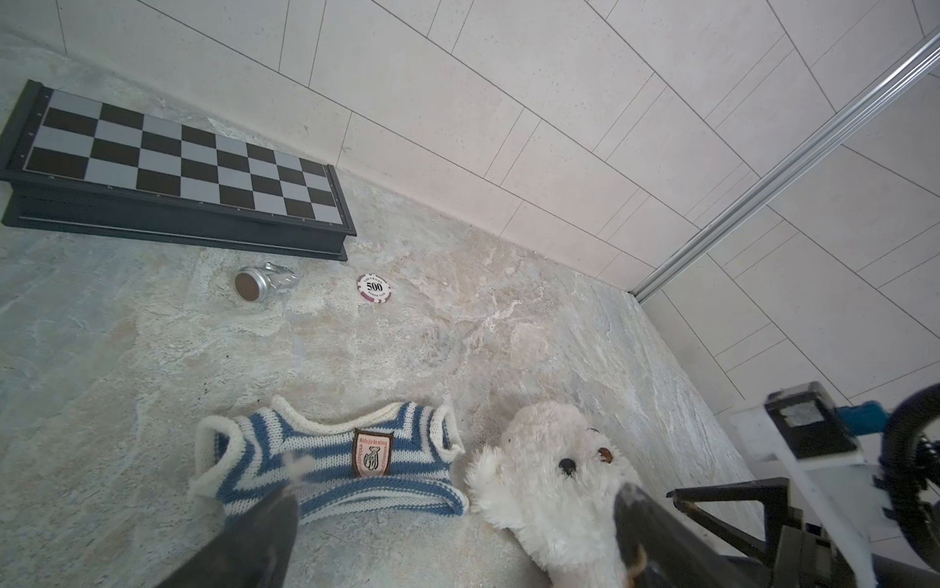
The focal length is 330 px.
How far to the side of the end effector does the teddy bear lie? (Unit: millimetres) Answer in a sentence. The left/right gap between the gripper fingers and the teddy bear measures 75 millimetres right.
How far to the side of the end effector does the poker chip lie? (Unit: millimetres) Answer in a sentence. The left/right gap between the gripper fingers and the poker chip measures 88 millimetres left.
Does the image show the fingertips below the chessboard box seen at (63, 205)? Yes.
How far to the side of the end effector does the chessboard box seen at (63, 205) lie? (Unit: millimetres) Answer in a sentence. The left/right gap between the gripper fingers and the chessboard box measures 282 millimetres left.
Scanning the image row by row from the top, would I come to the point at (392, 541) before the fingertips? No.
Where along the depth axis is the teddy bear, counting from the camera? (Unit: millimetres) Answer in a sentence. The distance from the camera to the teddy bear is 263 millimetres.
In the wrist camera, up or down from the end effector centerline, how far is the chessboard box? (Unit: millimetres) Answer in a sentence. According to the wrist camera, the chessboard box sits relative to the claw's center line at 47 millimetres up.
